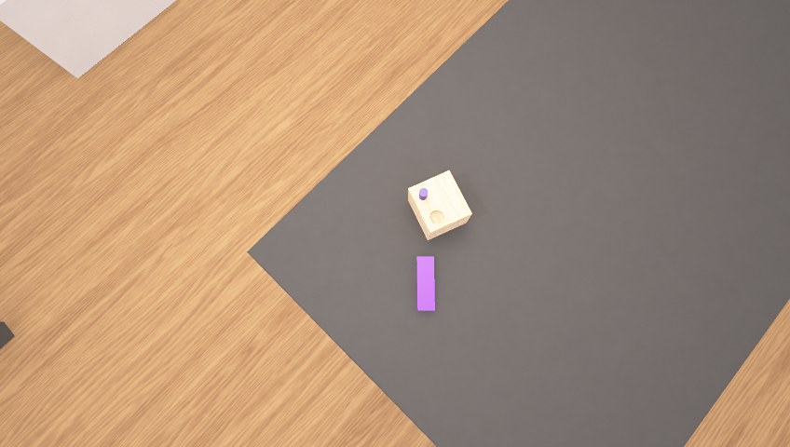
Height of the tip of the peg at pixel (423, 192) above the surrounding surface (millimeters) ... 18 millimeters
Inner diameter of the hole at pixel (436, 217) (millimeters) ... 20 millimeters
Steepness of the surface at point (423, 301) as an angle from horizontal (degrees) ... 0 deg
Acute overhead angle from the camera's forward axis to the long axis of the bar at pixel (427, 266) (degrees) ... 4 deg
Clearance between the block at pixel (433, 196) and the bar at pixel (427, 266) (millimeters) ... 25 millimeters
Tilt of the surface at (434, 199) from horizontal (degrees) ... 0 deg
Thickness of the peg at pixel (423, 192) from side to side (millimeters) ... 12 millimeters
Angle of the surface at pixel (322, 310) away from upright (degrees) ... 90 deg
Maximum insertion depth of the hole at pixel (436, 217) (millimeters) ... 8 millimeters
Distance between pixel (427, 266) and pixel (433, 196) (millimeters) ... 101 millimeters
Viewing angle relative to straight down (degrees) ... 14 deg
